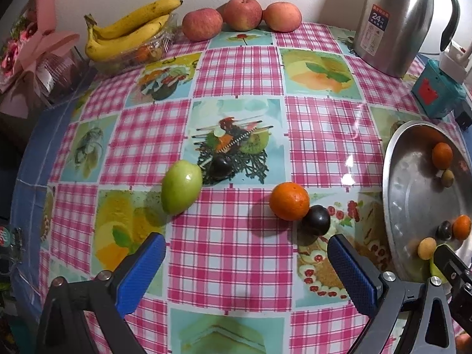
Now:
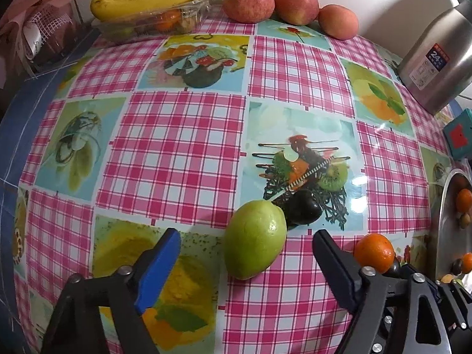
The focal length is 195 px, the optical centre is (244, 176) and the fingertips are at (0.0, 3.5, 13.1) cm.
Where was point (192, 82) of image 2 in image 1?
[158, 97]
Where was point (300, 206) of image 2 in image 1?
[213, 163]
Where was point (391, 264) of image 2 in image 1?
[298, 206]
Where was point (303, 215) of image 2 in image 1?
[216, 169]
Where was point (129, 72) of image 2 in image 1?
[119, 97]
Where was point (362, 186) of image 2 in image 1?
[285, 147]
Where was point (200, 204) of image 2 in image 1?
[157, 173]
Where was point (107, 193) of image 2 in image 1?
[106, 175]
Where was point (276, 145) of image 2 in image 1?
[209, 127]
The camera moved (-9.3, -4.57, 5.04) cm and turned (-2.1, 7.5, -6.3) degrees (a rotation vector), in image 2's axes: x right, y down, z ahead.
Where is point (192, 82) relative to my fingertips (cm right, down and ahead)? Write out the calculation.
In image 1: (158, 97)
Lens distortion: too large to triangulate
Depth by eye ≈ 18.1 cm
Right of the camera ≈ -5.4 cm
Down from the camera ≈ -9.8 cm
Offset = (right, down, depth) − fingertips = (-5.4, -9.8, 18.1) − (0.0, 3.5, 13.1) = (-5.4, -13.3, 5.0) cm
Would closing now pinch that exact spot? no
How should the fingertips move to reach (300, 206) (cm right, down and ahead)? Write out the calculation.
In image 1: (213, 163)
Lens distortion: small
With the camera's turn undone = (213, 163) rotated by (2.1, -7.5, 6.3) degrees = (188, 150)
Parallax in x = 188 − 300 = -112 px
Pixels from centre = 188 − 244 = -56 px
Depth = (focal length × move right − pixels from centre × move ahead) / parallax = (195 × (-9.3) − (-56) × 5.04) / (-112) = (-1813.5 − (-282.24)) / (-112) = -1531.26 / (-112) = 13.7 cm
Right of the camera = (x − centre x) × depth / focal length = (300 − 244) × 13.7 / 195 = 3.9 cm
Down from the camera = (y − centre y) × depth / focal length = (206 − 176) × 13.7 / 195 = 2.1 cm
Offset = (right, down, depth) − fingertips = (3.9, 2.1, 13.7) − (0.0, 3.5, 13.1) = (3.9, -1.4, 0.6) cm
Would closing now pinch that exact spot? maybe
